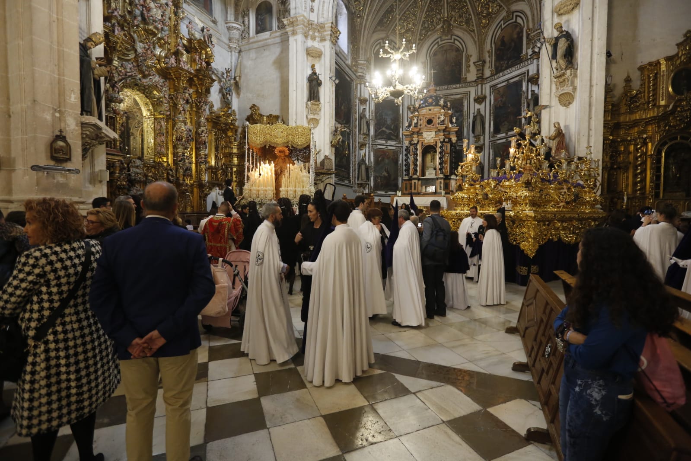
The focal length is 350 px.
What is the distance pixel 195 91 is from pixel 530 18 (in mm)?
16335

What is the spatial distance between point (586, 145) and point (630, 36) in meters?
6.09

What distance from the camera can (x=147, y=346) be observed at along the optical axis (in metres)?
1.84

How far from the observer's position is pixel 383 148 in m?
21.3

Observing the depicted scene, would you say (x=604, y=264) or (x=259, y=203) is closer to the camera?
(x=604, y=264)

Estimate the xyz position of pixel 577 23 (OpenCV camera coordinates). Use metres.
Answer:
(6.76, -6.04, 10.17)

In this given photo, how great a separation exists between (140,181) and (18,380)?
9.17 metres

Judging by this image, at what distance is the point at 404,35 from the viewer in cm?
2117

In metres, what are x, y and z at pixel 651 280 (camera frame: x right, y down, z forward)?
(1.32, 0.22, 1.50)

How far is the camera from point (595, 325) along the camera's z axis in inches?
62.4

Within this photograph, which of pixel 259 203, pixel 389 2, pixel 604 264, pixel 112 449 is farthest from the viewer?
pixel 389 2

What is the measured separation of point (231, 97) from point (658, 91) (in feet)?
51.7

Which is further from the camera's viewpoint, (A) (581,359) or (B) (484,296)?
(B) (484,296)

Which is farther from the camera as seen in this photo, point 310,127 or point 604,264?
point 310,127

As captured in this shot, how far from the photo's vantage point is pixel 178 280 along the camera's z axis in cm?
191

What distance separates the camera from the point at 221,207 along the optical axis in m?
5.58

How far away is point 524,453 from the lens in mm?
2428

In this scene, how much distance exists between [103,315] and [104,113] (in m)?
8.04

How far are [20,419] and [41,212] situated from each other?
1.16 metres

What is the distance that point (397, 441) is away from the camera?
256 cm

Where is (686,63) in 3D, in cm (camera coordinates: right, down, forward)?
(1121, -549, 1145)

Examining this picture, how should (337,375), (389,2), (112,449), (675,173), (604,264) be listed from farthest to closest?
(389,2) → (675,173) → (337,375) → (112,449) → (604,264)

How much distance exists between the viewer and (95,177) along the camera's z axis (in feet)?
23.2
